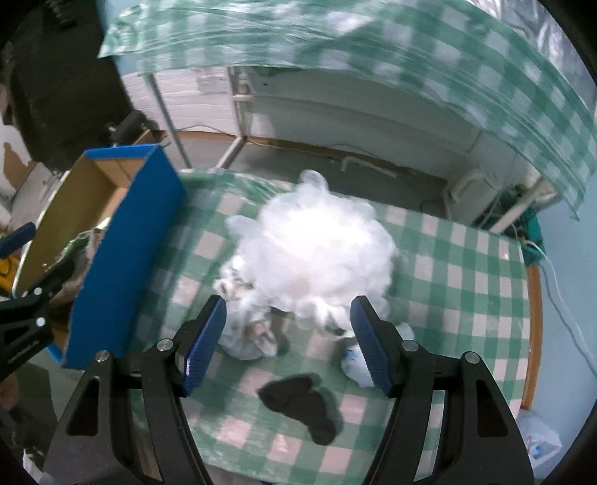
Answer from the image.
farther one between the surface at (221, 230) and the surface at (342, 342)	surface at (221, 230)
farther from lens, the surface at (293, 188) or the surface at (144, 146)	surface at (293, 188)
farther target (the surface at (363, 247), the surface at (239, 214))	surface at (239, 214)
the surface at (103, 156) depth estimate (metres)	0.274
